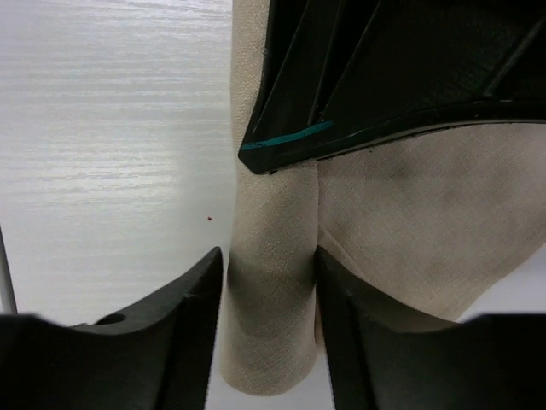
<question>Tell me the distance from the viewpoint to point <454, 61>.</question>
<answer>2.5 inches.</answer>
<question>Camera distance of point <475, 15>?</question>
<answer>2.4 inches.</answer>
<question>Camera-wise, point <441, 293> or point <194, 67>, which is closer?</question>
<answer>Point <194, 67>.</answer>
